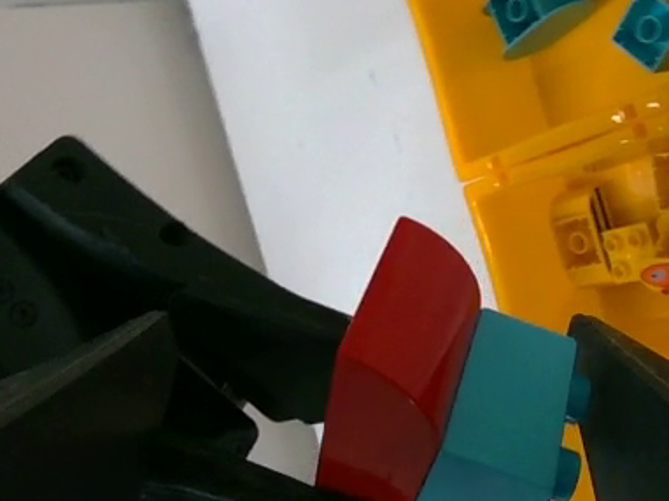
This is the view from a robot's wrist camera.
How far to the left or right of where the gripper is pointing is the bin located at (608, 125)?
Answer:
0.102 m right
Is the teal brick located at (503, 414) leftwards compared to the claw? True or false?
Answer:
false
